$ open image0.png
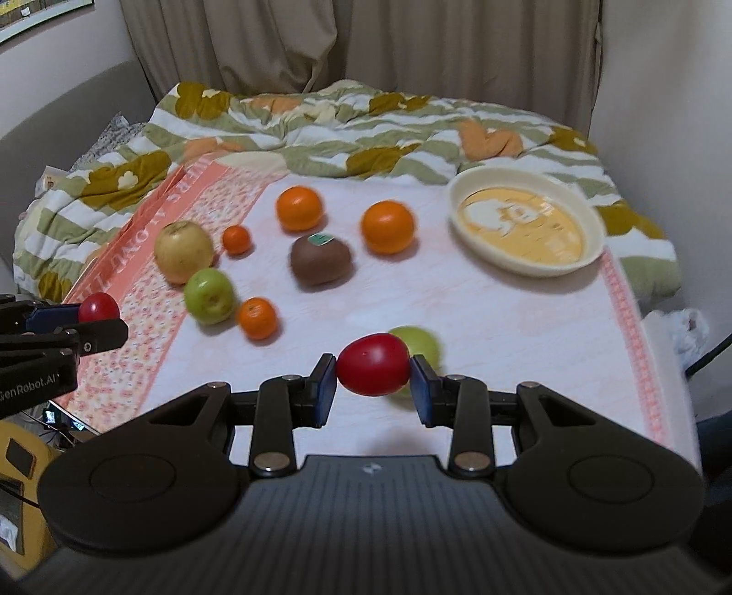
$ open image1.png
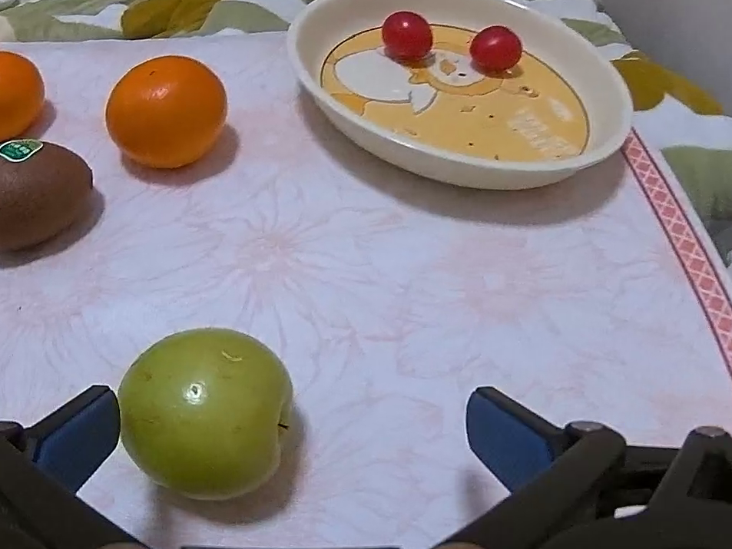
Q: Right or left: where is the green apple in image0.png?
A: Left
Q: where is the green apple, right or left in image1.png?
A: Left
